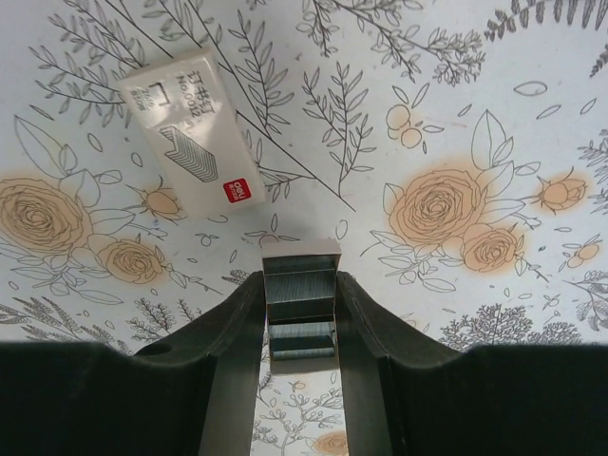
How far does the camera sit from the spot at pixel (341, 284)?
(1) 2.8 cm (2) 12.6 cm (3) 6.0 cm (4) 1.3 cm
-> 2
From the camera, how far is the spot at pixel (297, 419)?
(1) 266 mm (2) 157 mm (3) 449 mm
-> 1
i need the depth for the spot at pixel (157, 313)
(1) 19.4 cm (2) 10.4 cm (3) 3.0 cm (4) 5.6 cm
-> 1
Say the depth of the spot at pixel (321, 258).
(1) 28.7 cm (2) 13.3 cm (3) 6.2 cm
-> 2
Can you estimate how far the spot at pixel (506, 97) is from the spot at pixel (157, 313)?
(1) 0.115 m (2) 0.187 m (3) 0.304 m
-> 2
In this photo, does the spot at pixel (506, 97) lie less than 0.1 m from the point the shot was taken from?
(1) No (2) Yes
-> 1
